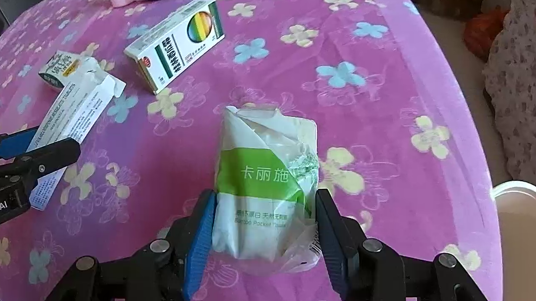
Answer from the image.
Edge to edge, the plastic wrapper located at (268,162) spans 4.4 centimetres.
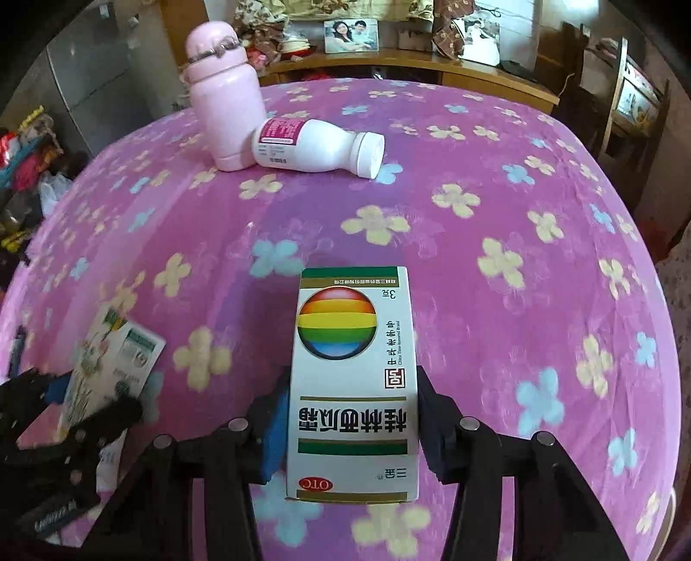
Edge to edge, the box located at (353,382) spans 4.9 centimetres.
